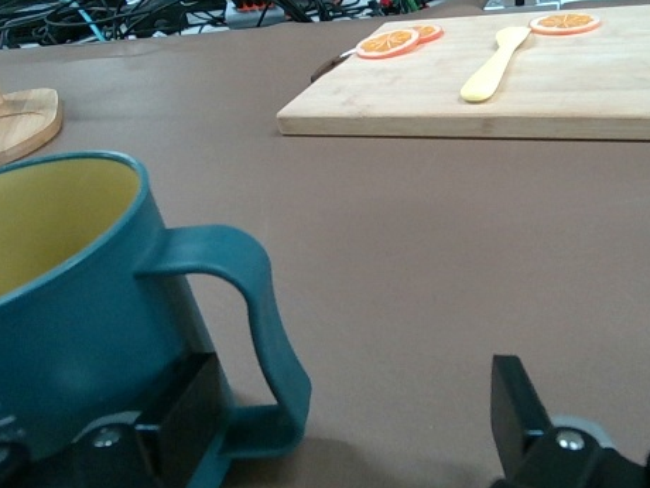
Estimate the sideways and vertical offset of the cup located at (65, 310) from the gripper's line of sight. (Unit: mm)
left by 57 and up by 40
